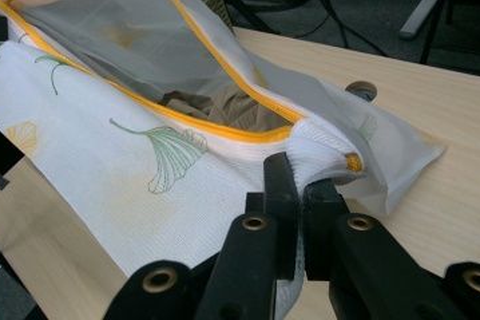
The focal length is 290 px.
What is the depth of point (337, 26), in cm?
152.7
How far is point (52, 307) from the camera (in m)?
0.402
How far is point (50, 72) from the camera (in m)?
0.230
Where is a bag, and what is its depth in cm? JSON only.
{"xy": [153, 169], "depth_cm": 16.9}
